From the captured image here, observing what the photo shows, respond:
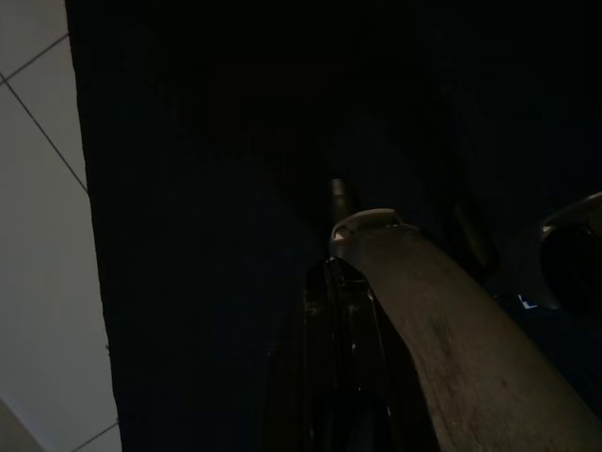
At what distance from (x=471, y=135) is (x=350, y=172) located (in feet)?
0.711

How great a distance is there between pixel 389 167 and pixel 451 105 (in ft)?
0.478

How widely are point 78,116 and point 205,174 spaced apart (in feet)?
0.750

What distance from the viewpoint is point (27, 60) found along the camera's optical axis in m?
0.607

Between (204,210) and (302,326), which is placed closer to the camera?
(302,326)

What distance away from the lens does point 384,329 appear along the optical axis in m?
0.079

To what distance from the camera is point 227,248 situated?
0.645 metres

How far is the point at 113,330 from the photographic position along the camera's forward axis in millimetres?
685

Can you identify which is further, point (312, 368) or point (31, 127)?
point (31, 127)

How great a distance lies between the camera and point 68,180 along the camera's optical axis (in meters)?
0.614

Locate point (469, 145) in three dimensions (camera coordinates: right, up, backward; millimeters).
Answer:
(283, 137, -644)

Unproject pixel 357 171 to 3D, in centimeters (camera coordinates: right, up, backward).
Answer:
(9.3, 9.2, -64.4)

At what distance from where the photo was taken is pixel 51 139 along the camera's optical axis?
0.616m

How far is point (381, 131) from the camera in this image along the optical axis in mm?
635

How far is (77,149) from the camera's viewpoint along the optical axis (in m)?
0.616

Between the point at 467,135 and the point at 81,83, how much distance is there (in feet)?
2.165

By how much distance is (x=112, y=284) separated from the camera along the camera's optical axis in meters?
0.669

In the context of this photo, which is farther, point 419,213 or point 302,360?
point 419,213

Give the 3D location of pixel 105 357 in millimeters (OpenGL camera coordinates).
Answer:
(-343, -228, -651)

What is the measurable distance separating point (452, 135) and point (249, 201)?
361 millimetres

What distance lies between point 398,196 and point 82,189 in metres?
0.526
